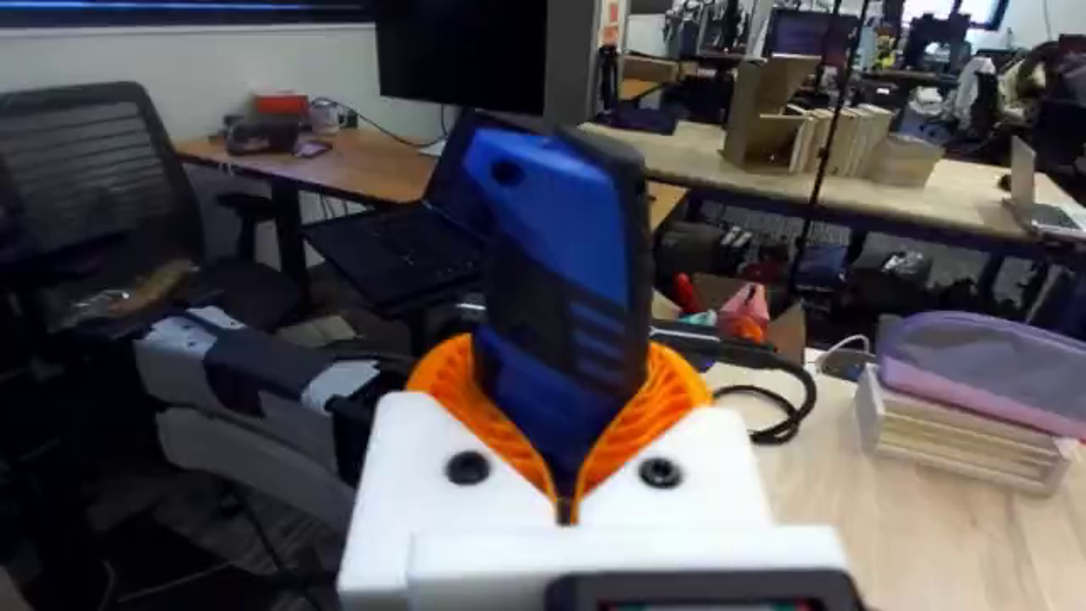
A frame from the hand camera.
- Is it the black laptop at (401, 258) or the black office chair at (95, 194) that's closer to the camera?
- Of the black laptop at (401, 258) and the black office chair at (95, 194), the one in front from the camera's view is the black laptop.
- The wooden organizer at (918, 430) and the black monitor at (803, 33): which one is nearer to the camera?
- Of the two, the wooden organizer at (918, 430) and the black monitor at (803, 33), the one nearest the camera is the wooden organizer.
